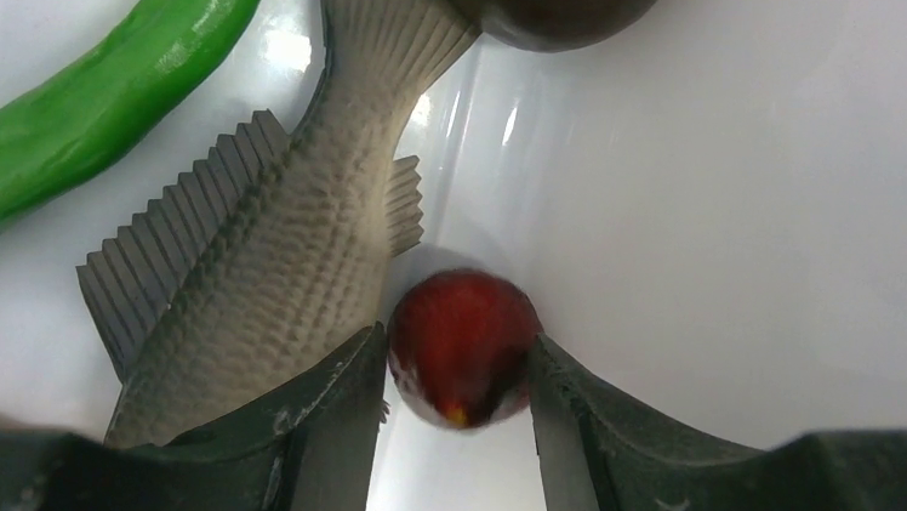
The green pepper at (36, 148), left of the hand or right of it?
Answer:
left
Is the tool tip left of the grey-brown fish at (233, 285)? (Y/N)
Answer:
N
